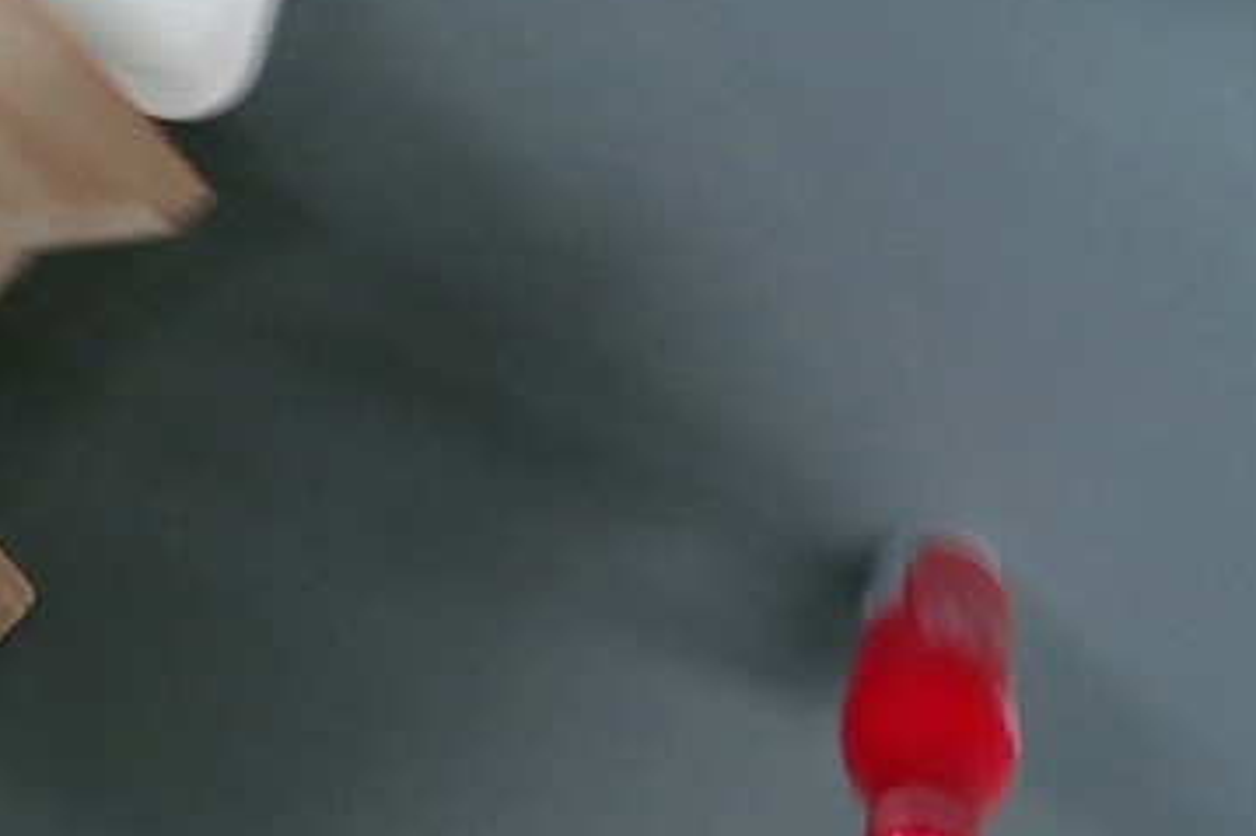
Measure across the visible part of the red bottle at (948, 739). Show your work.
Actual size ≈ 4.9 cm
Edges: (841, 739), (1016, 739)
Size in pixels = 1016 - 841 = 175 px
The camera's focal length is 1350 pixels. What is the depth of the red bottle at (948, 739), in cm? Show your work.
Distance = focal length × actual size / size in pixels = 1350 × 4.9 / 175 = 37.8 cm
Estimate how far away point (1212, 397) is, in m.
0.457
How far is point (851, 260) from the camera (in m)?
0.467
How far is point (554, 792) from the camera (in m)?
0.555
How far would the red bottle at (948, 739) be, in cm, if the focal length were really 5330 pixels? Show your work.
Distance = focal length × actual size / size in pixels = 5330 × 4.9 / 175 = 149.2 cm
